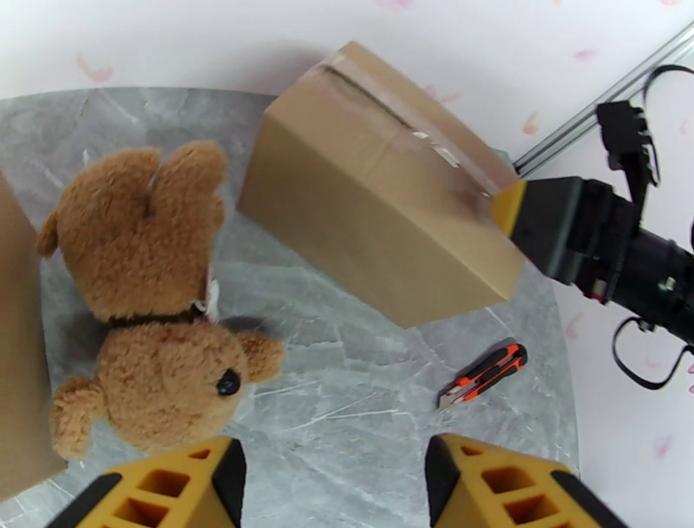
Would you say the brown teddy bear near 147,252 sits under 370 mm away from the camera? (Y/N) Y
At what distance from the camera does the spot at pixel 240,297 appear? 341 mm
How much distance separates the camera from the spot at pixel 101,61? 306 mm
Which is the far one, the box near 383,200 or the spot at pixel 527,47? the spot at pixel 527,47
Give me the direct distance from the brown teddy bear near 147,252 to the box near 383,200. 163 mm
